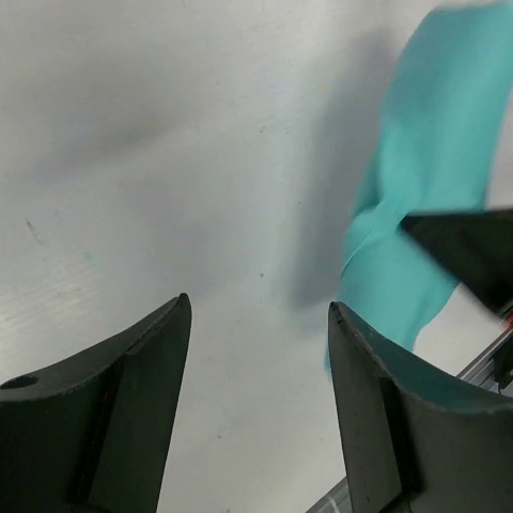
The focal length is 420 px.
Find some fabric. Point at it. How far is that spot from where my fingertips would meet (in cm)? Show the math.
Where the fingertips would meet: at (258, 309), depth ≈ 14.9 cm
Fabric: at (459, 64), depth ≈ 23.6 cm
Forward = object depth − fingertip depth = 23.6 − 14.9 = 8.7 cm
Right of the fingertips ≈ 11.1 cm
Down from the fingertips ≈ -12.9 cm
Total distance = √(forward² + right² + down²) = √(8.7² + 11.1² + (-12.9)²) = 19.1 cm
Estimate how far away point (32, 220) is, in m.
0.23
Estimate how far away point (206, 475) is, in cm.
35.5
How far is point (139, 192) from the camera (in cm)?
26.5
